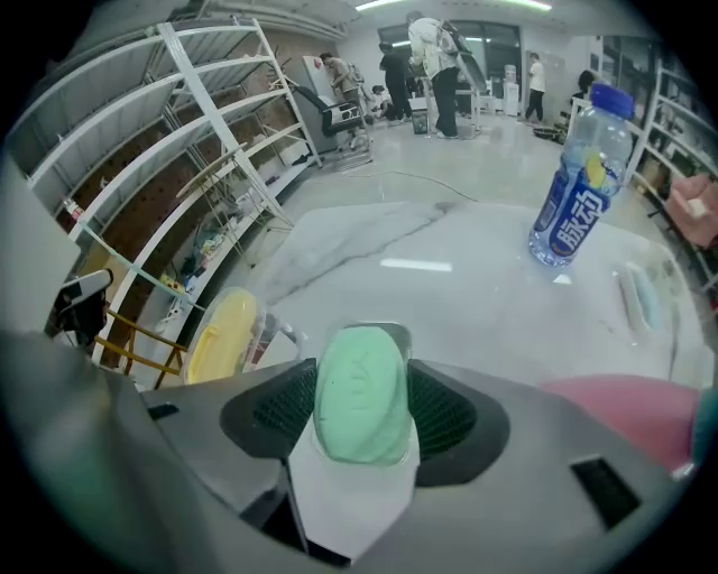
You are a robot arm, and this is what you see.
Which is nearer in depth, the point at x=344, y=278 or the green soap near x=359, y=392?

The green soap near x=359, y=392, it seems.

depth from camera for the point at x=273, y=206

It's roughly 53.8 in from the lens.

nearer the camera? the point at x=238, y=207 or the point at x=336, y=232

The point at x=336, y=232 is in front.

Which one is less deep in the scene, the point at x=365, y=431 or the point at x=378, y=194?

Going with the point at x=365, y=431.

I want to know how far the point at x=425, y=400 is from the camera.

I'd estimate 2.8 in.

